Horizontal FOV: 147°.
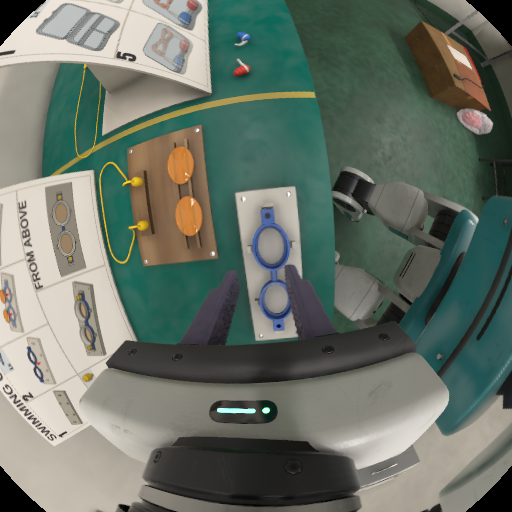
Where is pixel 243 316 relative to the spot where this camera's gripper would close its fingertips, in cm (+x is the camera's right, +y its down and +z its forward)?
(-2.4, 6.5, 7.5)

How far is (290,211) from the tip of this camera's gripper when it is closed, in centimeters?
8.6

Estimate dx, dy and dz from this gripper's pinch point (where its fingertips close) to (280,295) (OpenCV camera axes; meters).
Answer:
(0.026, 0.029, 0.051)

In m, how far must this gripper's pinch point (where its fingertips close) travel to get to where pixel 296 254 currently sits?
0.062

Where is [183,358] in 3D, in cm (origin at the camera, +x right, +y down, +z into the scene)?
(-2.9, 4.0, 6.8)

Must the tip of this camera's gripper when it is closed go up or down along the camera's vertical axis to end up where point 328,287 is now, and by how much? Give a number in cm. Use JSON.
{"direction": "down", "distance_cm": 2.1}

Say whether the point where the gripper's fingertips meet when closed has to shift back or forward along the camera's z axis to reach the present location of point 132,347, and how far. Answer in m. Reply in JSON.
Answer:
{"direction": "back", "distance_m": 0.133}

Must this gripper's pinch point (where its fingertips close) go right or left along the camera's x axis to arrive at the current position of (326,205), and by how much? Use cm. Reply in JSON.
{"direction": "right", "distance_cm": 8.3}

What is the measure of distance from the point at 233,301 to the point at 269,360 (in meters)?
0.107

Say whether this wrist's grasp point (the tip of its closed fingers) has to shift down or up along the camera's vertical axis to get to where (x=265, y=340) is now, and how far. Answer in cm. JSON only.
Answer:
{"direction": "down", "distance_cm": 10.9}

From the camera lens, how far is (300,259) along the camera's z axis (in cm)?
24.4

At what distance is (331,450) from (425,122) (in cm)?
160.3

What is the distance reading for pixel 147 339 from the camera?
308mm

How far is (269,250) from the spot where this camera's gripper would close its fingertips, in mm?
48

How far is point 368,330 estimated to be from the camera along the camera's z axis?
6.9 cm

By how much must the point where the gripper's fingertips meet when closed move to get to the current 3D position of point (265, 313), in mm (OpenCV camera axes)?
(7, 52, 48)

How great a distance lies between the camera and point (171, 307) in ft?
0.935

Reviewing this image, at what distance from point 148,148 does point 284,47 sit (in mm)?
250

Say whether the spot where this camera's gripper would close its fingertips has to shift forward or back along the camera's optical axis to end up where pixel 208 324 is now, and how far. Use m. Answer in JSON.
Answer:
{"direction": "back", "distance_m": 0.097}

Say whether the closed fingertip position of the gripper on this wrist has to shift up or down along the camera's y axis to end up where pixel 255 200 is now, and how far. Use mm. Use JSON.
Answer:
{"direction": "up", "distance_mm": 88}
